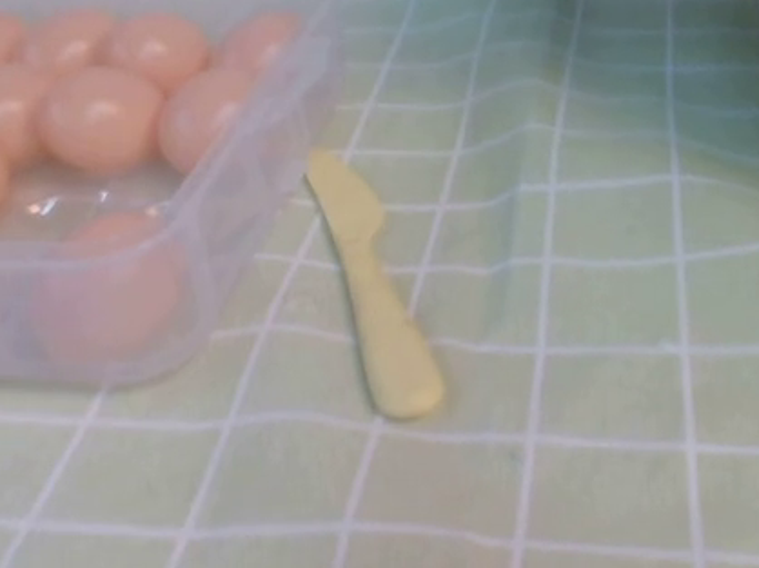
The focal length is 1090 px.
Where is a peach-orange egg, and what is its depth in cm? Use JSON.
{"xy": [198, 113], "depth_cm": 42.3}
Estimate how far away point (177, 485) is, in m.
0.321
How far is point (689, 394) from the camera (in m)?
0.331
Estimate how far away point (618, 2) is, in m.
0.562
